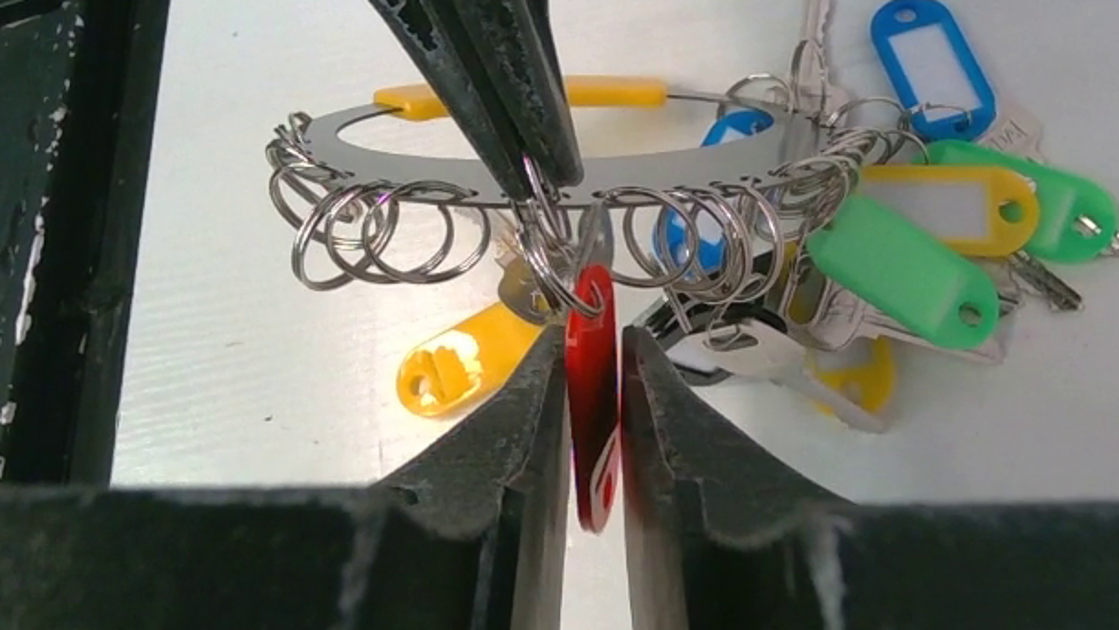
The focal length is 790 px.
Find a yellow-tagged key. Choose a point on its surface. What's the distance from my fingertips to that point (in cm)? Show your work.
Where the fingertips would meet: at (594, 342), depth ≈ 14.9 cm
Yellow-tagged key: at (971, 204), depth ≈ 19.0 cm
Forward = object depth − fingertip depth = 19.0 − 14.9 = 4.1 cm
Right of the fingertips ≈ 9.1 cm
Down from the fingertips ≈ -2.9 cm
Total distance = √(forward² + right² + down²) = √(4.1² + 9.1² + (-2.9)²) = 10.4 cm
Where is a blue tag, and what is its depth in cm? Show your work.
Pixel: (918, 39)
Edge pixels: (893, 89), (969, 51)
Size in pixels = √((969 − 893)² + (89 − 51)²) = 85 px
True size ≈ 2.2 cm
Depth = focal length × true size ÷ size in pixels = 790 × 2.2 ÷ 85 = 20.4 cm
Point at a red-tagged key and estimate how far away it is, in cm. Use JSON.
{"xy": [588, 332], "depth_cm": 12.1}
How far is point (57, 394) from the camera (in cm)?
26.5
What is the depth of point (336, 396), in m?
0.226
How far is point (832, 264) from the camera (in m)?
0.185
